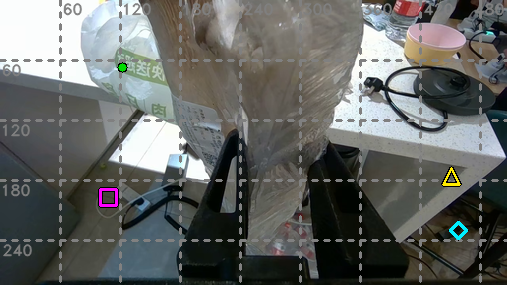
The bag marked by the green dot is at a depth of 37.7 centimetres.
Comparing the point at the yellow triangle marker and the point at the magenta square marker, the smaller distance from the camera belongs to the point at the yellow triangle marker.
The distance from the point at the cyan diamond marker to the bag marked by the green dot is 149.0 centimetres.
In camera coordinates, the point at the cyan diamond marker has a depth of 117.1 centimetres.
